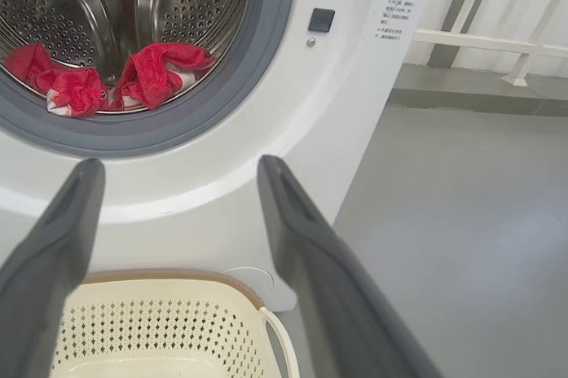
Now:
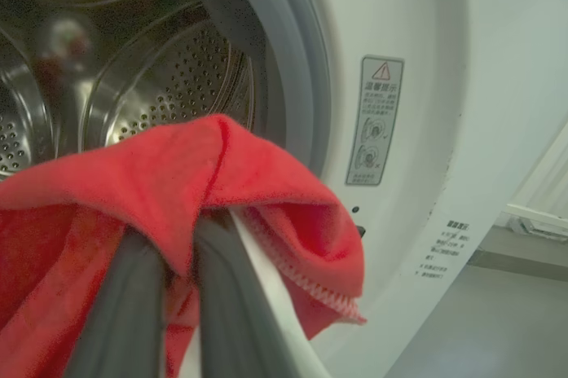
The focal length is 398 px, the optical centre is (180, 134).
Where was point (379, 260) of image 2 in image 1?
[349, 32]
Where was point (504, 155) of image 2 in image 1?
out of view
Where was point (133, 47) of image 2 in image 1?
out of view
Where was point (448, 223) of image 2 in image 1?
out of view
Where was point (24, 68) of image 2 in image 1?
out of view
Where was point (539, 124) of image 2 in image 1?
out of view
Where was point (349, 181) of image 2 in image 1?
out of view
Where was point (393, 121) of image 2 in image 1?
out of view
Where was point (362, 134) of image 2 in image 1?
out of view
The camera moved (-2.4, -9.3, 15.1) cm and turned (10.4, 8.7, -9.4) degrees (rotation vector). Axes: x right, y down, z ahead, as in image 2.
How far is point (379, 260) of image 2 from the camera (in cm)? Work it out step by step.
Same point in image 1: (349, 32)
Lens distortion: small
With the camera's turn undone = (349, 32) rotated by (-10.4, -8.7, 9.4) degrees = (286, 131)
Parallax in y = 131 - 260 = -129 px
Pixels from centre = 131 - 134 = -3 px
Depth = (focal length * move down - pixels from centre * move ahead) / parallax = (398 * (-9.3) - (-3) * 15.1) / (-129) = (-3701.4 - (-45.3)) / (-129) = -3656.1 / (-129) = 28.3 cm
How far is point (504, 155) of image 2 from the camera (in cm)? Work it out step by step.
Same point in image 1: out of view, so can't triangulate
Estimated depth: about 24.7 cm
